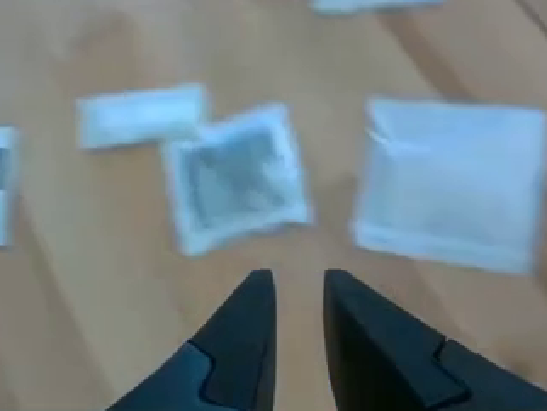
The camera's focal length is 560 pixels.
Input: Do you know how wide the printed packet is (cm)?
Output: approximately 5.8 cm
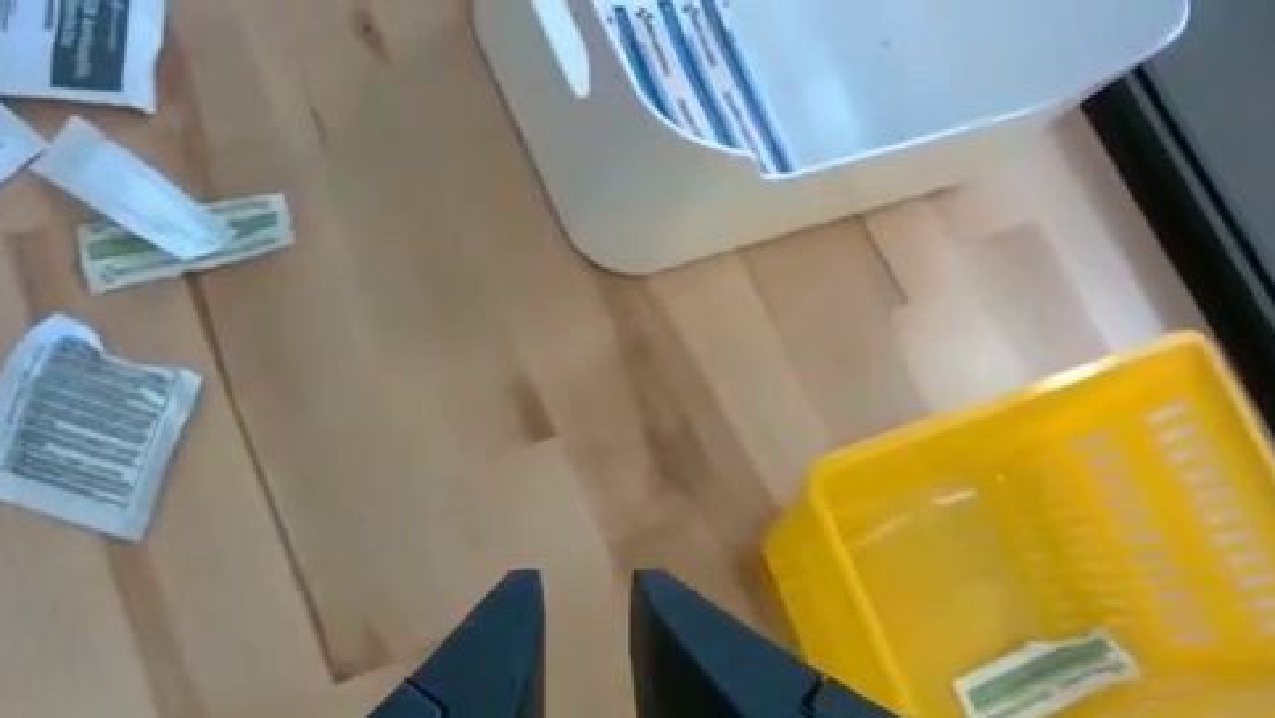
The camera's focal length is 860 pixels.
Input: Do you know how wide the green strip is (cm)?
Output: approximately 2.3 cm
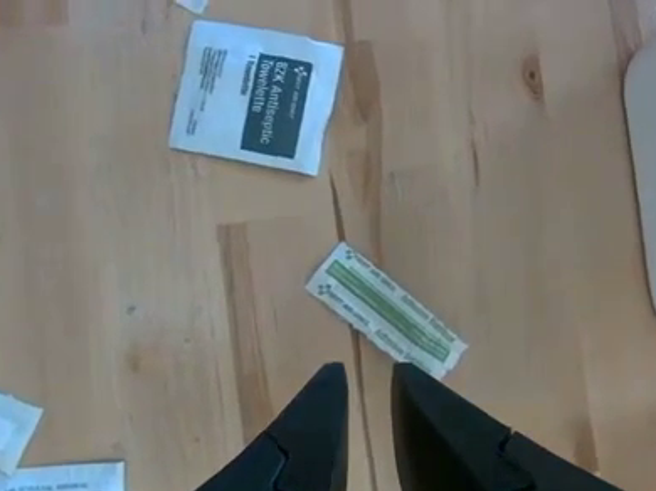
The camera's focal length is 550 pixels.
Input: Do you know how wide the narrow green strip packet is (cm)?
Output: approximately 2.2 cm
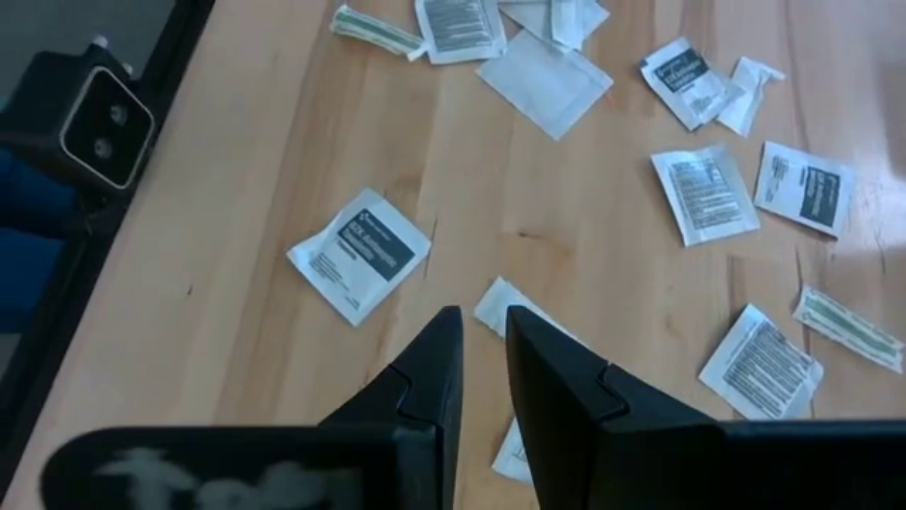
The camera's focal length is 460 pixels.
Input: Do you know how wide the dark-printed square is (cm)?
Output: approximately 5.6 cm
